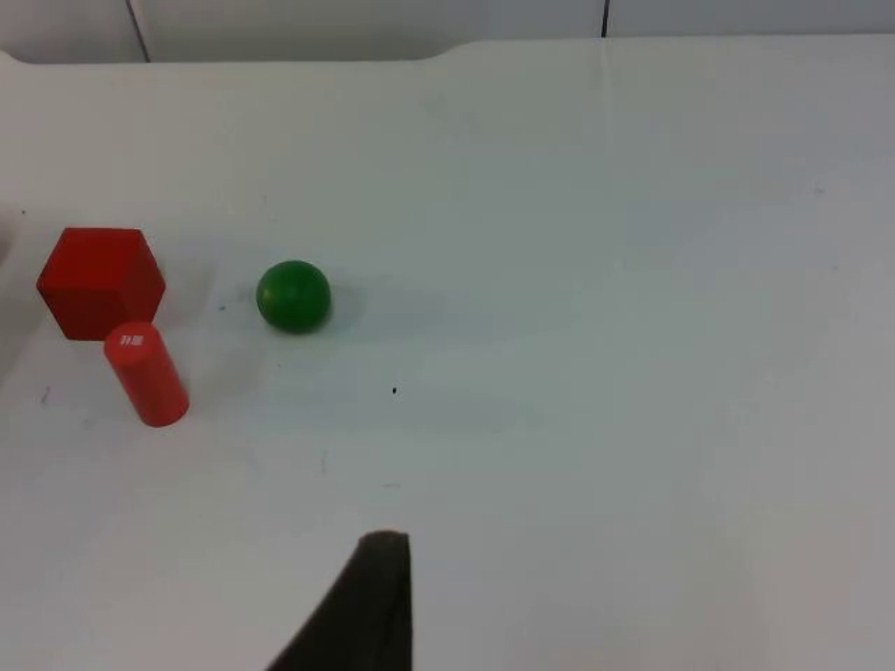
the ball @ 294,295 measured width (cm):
4
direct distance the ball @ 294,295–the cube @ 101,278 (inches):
4
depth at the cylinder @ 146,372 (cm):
44
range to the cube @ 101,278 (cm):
49
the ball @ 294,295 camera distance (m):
0.50
